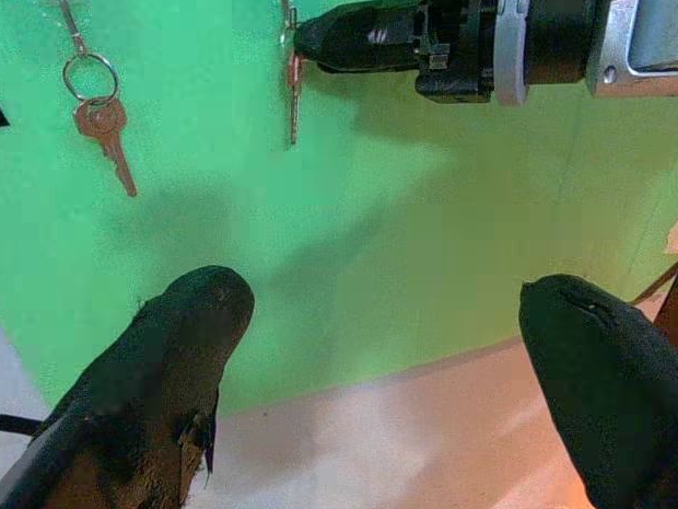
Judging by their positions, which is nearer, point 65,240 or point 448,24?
point 448,24

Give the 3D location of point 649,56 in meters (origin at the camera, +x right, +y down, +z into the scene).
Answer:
(0.104, -0.066, 0.148)

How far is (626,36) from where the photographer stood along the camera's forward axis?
0.150m

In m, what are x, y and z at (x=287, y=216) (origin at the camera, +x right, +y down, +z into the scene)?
(-0.032, -0.024, 0.278)

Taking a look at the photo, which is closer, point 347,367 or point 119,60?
point 119,60

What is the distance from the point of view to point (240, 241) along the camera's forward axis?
0.277 m

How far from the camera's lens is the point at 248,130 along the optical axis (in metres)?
0.243

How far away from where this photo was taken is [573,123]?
306 mm

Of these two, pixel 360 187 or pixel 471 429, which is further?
pixel 471 429

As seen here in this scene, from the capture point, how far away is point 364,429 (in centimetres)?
42.6

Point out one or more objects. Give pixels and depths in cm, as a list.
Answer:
- key (293,90): 23.9 cm

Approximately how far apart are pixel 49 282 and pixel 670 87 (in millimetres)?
306

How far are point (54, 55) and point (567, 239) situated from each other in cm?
37.0

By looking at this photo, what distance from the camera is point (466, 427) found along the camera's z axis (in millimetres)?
480

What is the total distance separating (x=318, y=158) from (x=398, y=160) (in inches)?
2.06

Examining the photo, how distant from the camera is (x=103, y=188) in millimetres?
234

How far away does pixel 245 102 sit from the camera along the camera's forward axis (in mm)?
235

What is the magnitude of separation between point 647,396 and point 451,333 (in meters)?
0.335
